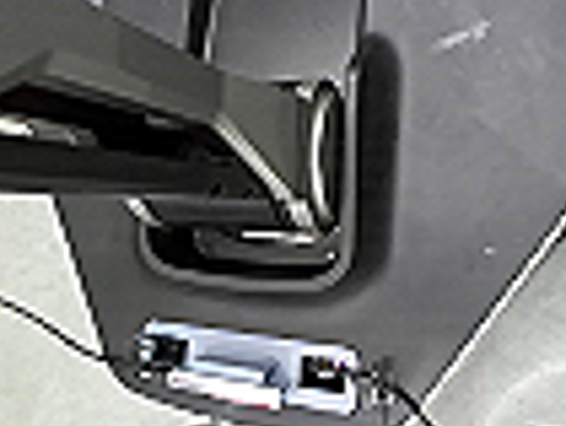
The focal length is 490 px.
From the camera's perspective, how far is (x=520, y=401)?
63.3 cm

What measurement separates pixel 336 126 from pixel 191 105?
0.481 feet

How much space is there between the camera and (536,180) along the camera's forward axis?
35.8 centimetres

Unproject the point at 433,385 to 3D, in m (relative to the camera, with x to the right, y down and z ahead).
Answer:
(0.117, 0.134, 0.370)

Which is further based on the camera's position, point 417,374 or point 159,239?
point 159,239

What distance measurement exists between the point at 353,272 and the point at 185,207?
0.482 ft

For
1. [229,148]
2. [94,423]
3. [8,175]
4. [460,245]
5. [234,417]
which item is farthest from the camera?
[94,423]

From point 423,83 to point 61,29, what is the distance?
29.2 cm

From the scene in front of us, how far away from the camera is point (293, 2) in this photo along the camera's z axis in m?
0.507

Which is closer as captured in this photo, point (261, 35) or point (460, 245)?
point (460, 245)

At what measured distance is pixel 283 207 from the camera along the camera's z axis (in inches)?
13.80

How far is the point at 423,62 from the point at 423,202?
117mm

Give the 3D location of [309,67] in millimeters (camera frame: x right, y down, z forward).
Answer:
(27, -143, 476)

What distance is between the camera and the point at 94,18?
19.9 centimetres

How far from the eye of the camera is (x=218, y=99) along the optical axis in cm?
27.5

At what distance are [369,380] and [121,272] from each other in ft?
0.919

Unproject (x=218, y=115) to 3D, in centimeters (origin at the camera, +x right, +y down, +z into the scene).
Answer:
(-3.6, -5.5, 27.6)

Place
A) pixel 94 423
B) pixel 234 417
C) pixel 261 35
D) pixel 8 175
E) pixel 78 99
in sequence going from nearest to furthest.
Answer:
1. pixel 8 175
2. pixel 78 99
3. pixel 234 417
4. pixel 261 35
5. pixel 94 423

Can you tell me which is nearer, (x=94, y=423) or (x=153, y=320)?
(x=153, y=320)

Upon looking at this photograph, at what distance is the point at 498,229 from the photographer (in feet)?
1.193

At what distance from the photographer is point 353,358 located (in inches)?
15.43

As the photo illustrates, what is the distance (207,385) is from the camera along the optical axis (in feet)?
1.381

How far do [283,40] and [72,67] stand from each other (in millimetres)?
346
